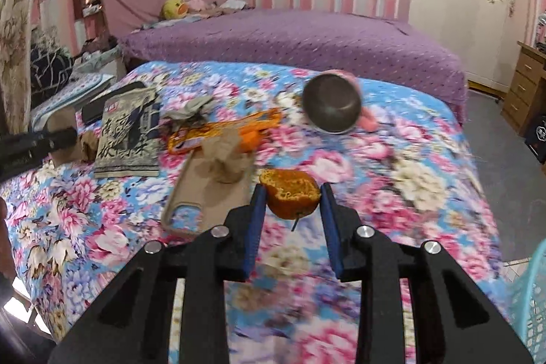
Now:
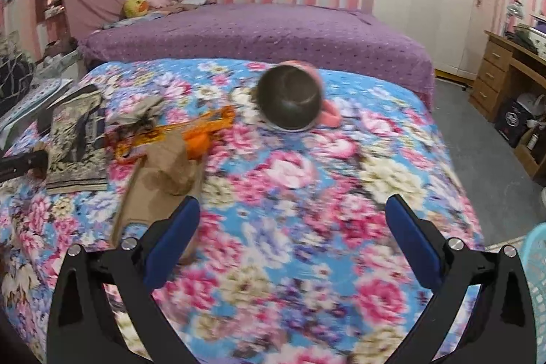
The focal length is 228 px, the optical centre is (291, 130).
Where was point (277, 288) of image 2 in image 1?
[314, 266]
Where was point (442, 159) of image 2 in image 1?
[467, 166]
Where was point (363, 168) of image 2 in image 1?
[394, 169]
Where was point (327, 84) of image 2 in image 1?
[365, 92]
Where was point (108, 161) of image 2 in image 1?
[160, 150]
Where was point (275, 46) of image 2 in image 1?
[315, 53]
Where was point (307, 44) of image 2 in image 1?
[346, 52]
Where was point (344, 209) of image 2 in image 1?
[376, 203]
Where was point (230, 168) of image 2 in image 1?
[277, 162]
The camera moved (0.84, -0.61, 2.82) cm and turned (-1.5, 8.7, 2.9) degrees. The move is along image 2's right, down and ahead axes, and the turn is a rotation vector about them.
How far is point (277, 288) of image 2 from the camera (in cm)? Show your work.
In image 1: (314, 266)
Lens distortion: too large to triangulate
Depth by eye ~ 12.0 cm
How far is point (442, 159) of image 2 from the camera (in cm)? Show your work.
In image 1: (467, 166)
Lens distortion: too large to triangulate
Depth by eye ~ 23.1 cm
